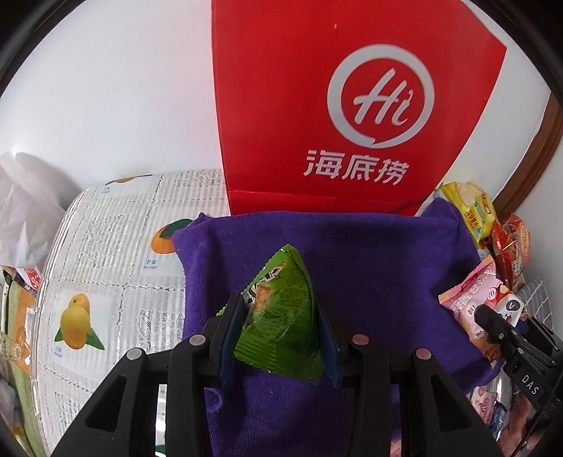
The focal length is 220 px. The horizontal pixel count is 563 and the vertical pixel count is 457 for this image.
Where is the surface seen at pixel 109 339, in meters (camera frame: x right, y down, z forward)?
(-0.162, 0.092, 0.145)

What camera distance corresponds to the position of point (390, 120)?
122 mm

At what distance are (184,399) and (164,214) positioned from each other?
0.760 feet

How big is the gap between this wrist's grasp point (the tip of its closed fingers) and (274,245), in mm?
75

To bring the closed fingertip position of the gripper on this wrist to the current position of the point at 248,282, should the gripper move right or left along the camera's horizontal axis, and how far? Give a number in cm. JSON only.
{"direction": "left", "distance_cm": 2.6}

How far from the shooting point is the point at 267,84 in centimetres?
10.4

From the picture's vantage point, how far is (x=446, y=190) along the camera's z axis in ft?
0.867

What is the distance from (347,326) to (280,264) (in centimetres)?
5.4

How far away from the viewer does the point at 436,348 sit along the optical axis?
0.534 ft

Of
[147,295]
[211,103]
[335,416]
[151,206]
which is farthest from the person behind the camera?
[151,206]

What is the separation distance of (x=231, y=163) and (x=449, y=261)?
28.3 cm

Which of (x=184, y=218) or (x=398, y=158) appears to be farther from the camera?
(x=184, y=218)

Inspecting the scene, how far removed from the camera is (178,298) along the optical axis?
0.181 m

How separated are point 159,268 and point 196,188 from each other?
4.61 inches

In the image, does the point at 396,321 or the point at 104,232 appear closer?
the point at 396,321

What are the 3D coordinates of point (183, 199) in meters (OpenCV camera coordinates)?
(-0.119, -0.056, 0.249)

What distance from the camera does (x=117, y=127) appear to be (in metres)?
0.198

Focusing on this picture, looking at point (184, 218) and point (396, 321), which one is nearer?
point (396, 321)

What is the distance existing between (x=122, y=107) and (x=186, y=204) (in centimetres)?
16.5

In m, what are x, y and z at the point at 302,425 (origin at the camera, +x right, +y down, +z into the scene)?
(0.019, 0.144, 0.126)

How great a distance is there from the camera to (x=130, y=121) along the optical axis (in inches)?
7.81

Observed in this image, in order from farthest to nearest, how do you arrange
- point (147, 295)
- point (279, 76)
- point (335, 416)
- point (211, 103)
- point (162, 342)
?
point (211, 103), point (147, 295), point (162, 342), point (335, 416), point (279, 76)

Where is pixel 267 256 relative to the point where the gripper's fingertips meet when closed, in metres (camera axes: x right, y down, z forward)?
(-0.009, -0.024, 0.065)

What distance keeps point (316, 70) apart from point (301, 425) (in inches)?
9.78

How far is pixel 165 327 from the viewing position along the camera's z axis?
0.540 feet

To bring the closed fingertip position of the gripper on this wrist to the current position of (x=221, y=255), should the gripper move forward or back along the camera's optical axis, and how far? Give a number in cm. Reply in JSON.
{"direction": "forward", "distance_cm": 5.1}

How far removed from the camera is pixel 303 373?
0.092 meters
